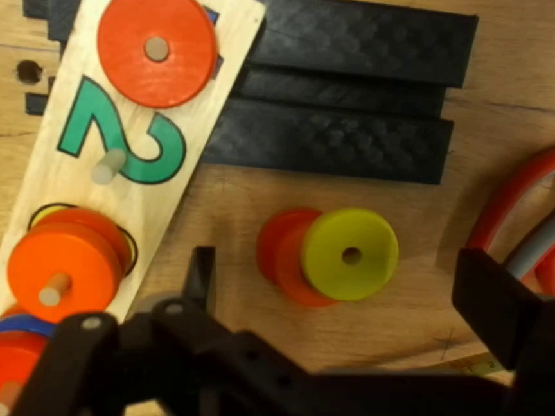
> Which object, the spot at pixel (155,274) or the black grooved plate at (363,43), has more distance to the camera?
The spot at pixel (155,274)
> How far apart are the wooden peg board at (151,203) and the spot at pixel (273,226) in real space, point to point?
5.3 centimetres
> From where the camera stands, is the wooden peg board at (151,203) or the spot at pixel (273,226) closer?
The wooden peg board at (151,203)
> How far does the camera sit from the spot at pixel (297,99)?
18.3 centimetres
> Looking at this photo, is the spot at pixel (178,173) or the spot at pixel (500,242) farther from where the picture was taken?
The spot at pixel (500,242)
